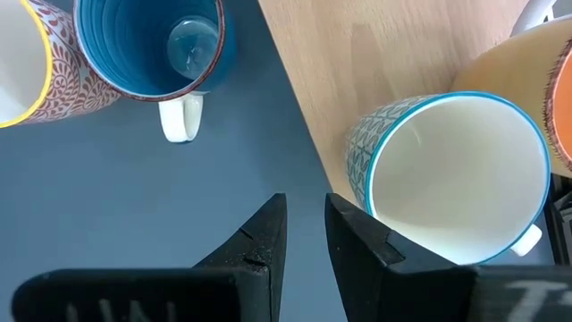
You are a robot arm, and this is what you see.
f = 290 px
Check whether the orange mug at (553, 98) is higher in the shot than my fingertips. Yes
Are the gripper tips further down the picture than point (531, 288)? No
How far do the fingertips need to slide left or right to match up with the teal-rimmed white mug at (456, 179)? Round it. Right by 10 cm
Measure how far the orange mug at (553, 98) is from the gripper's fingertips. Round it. Around 12 cm
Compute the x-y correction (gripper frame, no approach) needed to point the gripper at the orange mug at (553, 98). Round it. Right by 11 cm; up by 4 cm
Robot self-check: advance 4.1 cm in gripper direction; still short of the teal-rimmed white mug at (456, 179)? Yes
